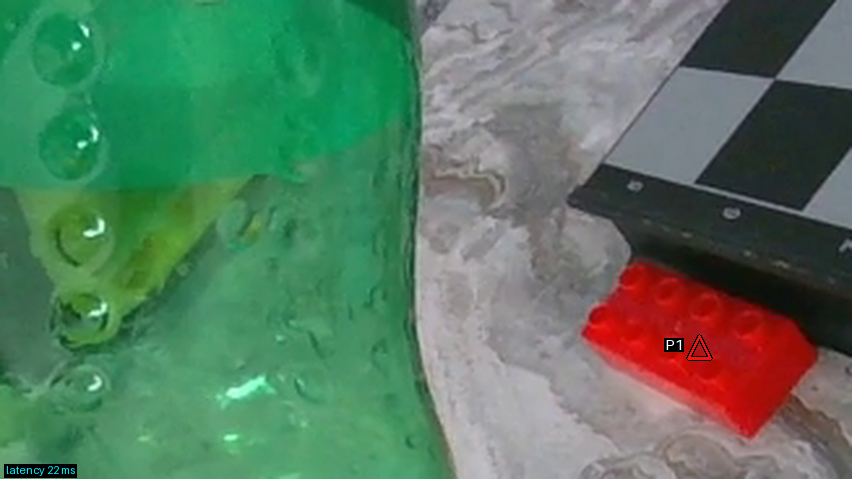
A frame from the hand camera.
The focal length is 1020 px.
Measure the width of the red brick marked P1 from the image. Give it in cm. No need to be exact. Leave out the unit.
3
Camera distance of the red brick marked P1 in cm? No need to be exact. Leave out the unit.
30
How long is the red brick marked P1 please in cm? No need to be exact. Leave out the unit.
6
